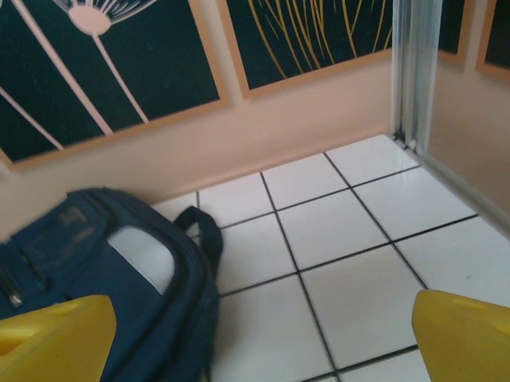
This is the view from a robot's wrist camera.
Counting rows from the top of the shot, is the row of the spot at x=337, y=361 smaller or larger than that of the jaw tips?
larger
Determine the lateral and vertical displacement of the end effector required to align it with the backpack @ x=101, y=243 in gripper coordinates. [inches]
left 7 inches; down 5 inches
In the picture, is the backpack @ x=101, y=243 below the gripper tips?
no
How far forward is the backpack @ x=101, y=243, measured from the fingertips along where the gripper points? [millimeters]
211 millimeters
